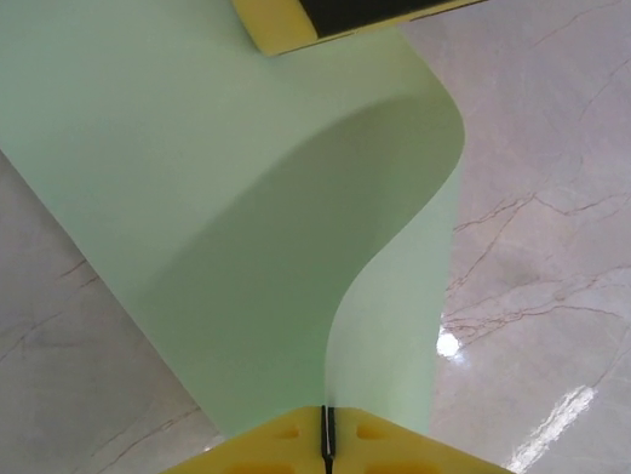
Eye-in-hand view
how far the spot at pixel 182,109 from the marbled table @ 586,266
Answer in cm. Number only.
Answer:
13.7
Please report how much more distance separates the camera from the spot at pixel 588,235 than from the spot at pixel 67,249. Answer in cm. Number only.
Answer:
5.3
Please estimate how far the spot at pixel 600,1 lies from the spot at pixel 447,284. Answer in cm. Number only.
Answer:
11.0
Measure the straight-line distance from the spot at pixel 67,249 to the spot at pixel 245,246. Answer in cm. Number only.
Answer:
4.0
I need the actual distance from the spot at pixel 489,395 to the spot at pixel 588,235, not the on-screen one. Answer in cm. Number only.
Answer:
6.4
Depth reading at the marbled table @ 586,266 in cm? Number only.
Answer:
15.8
Is the spot at pixel 182,109 further away from the camera than the spot at pixel 447,284?
Answer:
no
